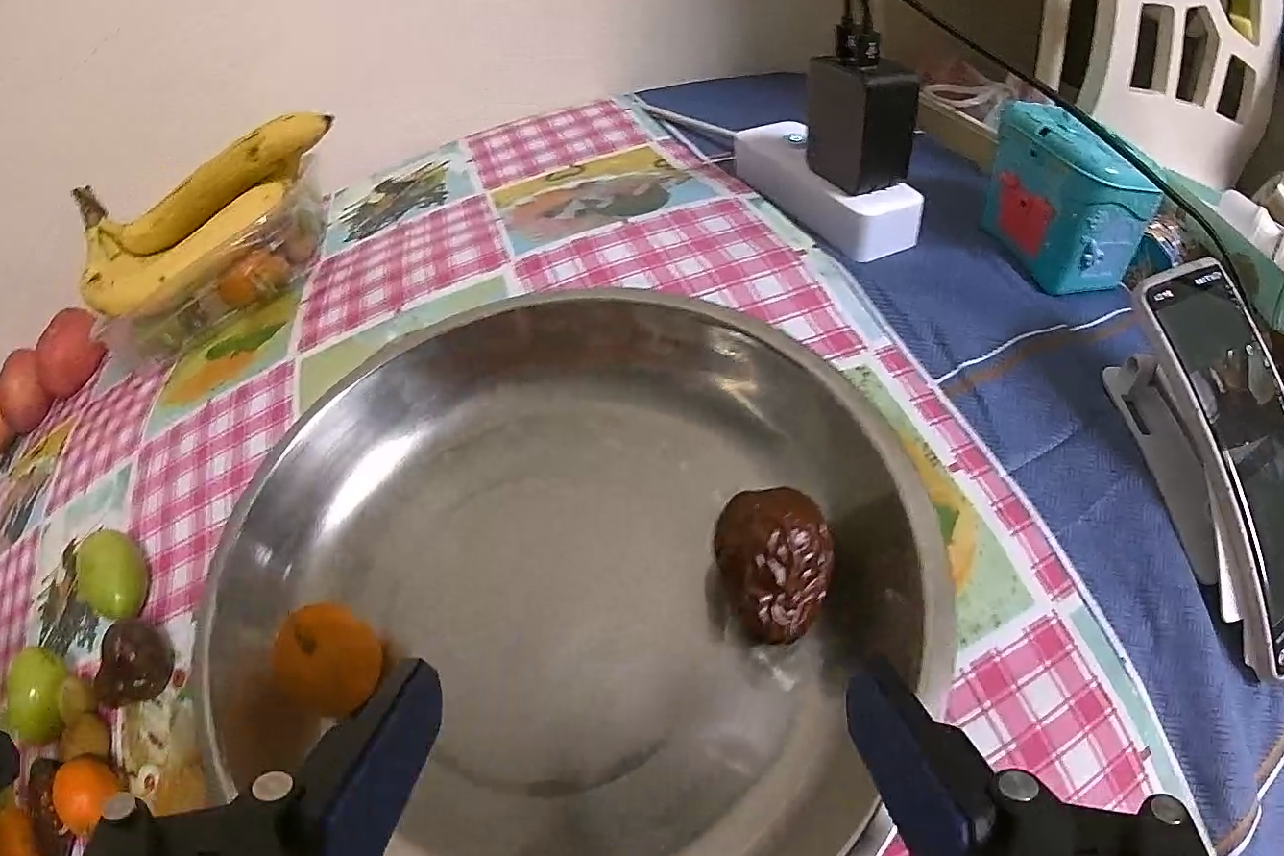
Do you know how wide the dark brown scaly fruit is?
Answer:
33 millimetres
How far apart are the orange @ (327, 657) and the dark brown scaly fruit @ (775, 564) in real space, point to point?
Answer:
133 millimetres
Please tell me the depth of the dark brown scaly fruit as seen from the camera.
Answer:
153 millimetres
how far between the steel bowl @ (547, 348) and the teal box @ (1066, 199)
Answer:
255 millimetres
